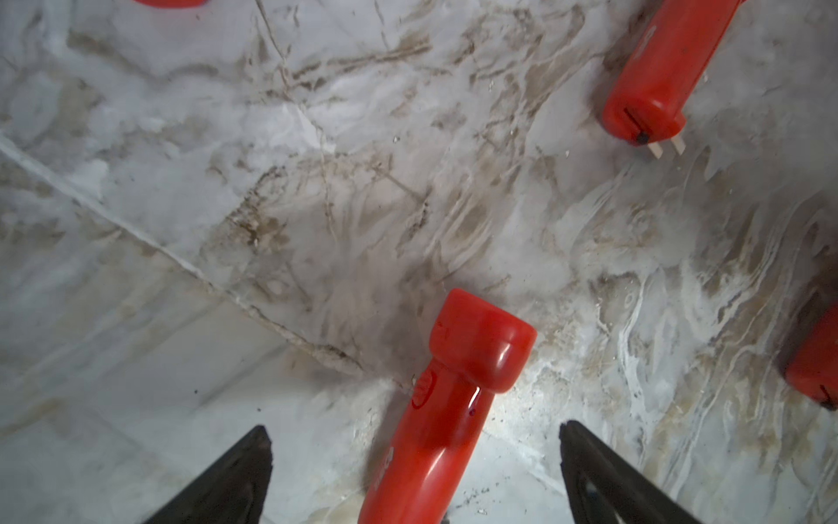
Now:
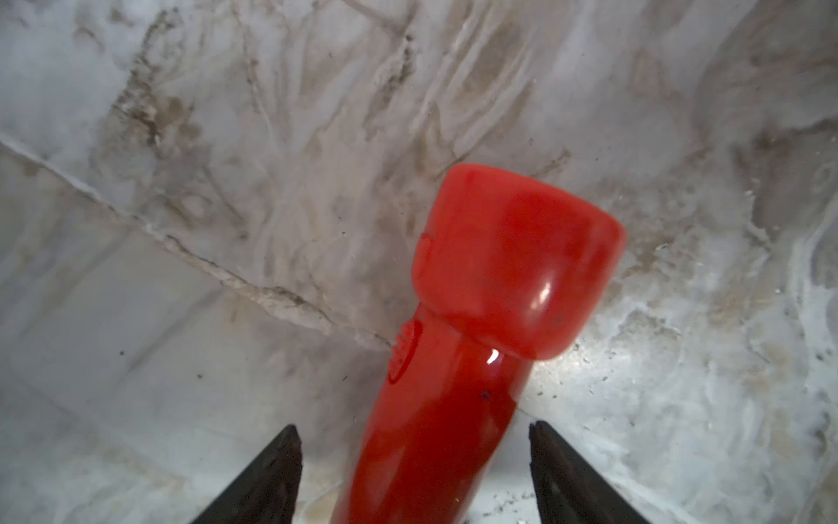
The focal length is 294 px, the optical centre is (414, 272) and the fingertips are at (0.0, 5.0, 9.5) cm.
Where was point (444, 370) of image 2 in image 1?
[450, 399]
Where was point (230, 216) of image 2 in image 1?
[301, 295]
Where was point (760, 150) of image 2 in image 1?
[601, 284]
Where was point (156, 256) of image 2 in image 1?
[240, 319]
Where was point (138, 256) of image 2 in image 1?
[224, 319]
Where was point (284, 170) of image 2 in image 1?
[342, 269]
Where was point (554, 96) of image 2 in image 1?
[502, 245]
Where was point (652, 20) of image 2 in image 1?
[549, 214]
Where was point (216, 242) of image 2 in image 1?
[288, 312]
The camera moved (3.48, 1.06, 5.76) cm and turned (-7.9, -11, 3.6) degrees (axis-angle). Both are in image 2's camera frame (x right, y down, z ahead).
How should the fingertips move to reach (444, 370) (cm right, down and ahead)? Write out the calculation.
Match in image 1: (450, 399)
Lens distortion: small
Corrected for the turn = (450, 399) rotated by (7.9, 11, -3.6) degrees = (513, 353)
Disparity in x = 513 - 444 = 69 px
Pixels from centre = 513 - 414 = 99 px
Depth = (focal length * move right - pixels from centre * move ahead) / disparity = (294 * 3.48 - 99 * 5.76) / 69 = (1023.12 - 570.24) / 69 = 452.88 / 69 = 6.6 cm
Right of the camera: about 0.7 cm
Down from the camera: about 2.0 cm
From the fingertips = (right, down, depth) - fingertips = (0.7, 2.0, 6.6) - (0.0, 5.0, 9.5) = (0.7, -3.0, -2.9) cm
If I closed now, would that point be between the fingertips? no
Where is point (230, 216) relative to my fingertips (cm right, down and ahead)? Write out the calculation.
Match in image 1: (301, 295)
Lens distortion: small
Corrected for the turn = (301, 295) rotated by (7.9, 11, -3.6) degrees = (363, 259)
Disparity in x = 363 - 230 = 133 px
Pixels from centre = 363 - 414 = -51 px
Depth = (focal length * move right - pixels from centre * move ahead) / disparity = (294 * 3.48 - (-51) * 5.76) / 133 = (1023.12 - (-293.76)) / 133 = 1316.88 / 133 = 9.9 cm
Right of the camera = (x - centre x) * depth / focal length = (230 - 414) * 9.9 / 294 = -6.2 cm
Down from the camera = (y - centre y) * depth / focal length = (216 - 272) * 9.9 / 294 = -1.9 cm
From the fingertips = (right, down, depth) - fingertips = (-6.2, -1.9, 9.9) - (0.0, 5.0, 9.5) = (-6.2, -6.9, 0.4) cm
If I closed now, would that point be between the fingertips? no
